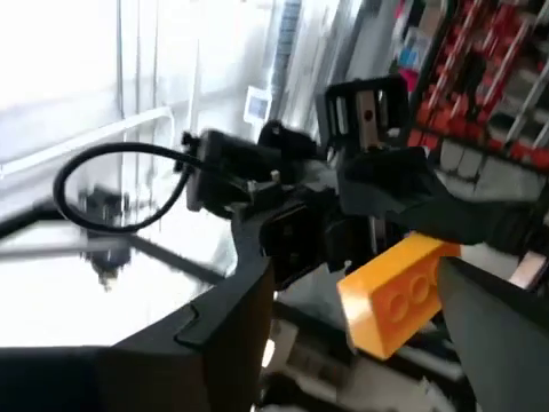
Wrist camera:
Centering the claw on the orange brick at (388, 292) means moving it 1.7 cm right and 3.0 cm down.
